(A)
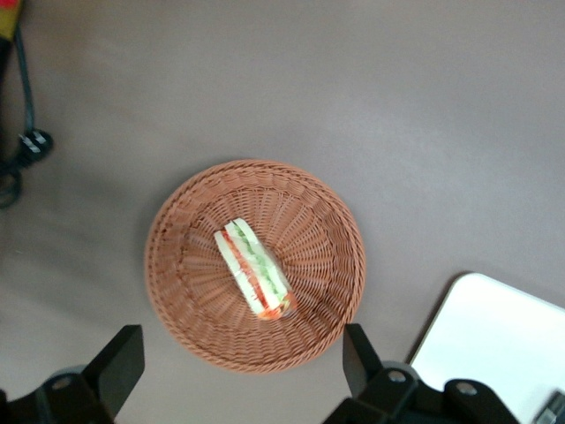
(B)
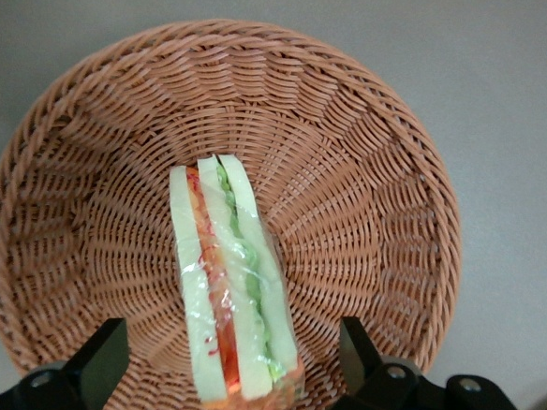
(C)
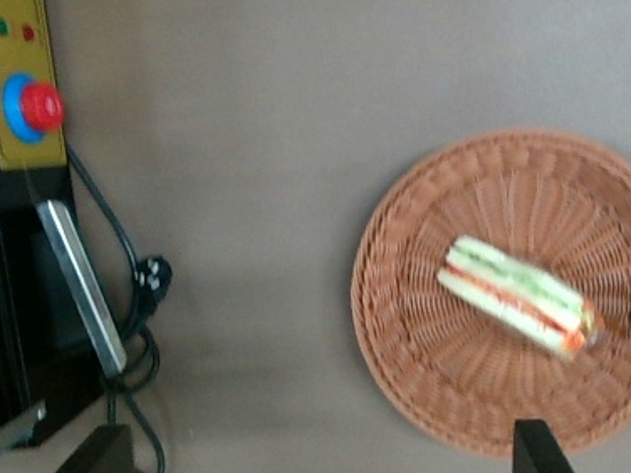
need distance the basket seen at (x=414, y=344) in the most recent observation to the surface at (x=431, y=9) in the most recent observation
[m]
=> 0.310 m
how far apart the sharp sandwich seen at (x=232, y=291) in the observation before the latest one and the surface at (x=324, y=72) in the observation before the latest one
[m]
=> 0.133 m
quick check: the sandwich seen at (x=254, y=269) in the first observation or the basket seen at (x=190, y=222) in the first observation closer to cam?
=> The sandwich
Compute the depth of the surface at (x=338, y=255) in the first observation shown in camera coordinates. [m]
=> 0.486 m
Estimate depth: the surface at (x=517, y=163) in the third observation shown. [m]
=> 0.555 m
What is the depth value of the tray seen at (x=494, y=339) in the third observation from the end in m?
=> 0.531 m
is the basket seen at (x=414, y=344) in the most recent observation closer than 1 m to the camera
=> Yes
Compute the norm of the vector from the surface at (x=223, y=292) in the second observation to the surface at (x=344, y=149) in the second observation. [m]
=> 0.134 m
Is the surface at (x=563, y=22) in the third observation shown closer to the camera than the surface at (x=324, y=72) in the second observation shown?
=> No
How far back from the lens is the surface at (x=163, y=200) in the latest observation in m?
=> 0.644 m
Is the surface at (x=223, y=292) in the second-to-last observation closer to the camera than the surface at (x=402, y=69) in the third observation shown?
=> Yes
